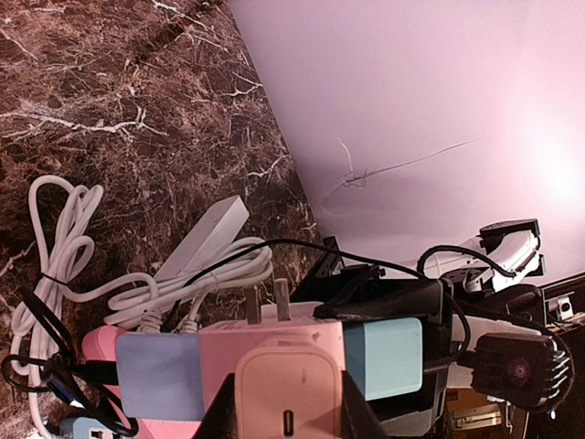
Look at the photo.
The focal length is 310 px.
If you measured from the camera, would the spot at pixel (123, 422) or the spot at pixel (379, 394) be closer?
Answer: the spot at pixel (379, 394)
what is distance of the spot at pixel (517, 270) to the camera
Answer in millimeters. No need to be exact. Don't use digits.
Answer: three hundred forty-nine millimetres
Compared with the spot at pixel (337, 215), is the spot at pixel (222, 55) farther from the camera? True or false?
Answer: false
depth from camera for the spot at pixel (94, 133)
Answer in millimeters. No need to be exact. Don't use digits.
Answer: two hundred eighty-one millimetres
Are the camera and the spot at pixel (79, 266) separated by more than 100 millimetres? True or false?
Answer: true
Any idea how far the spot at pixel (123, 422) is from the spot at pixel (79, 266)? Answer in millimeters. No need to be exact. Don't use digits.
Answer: one hundred thirty-six millimetres
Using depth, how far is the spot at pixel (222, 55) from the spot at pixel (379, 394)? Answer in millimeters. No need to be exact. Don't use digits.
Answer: six hundred seven millimetres
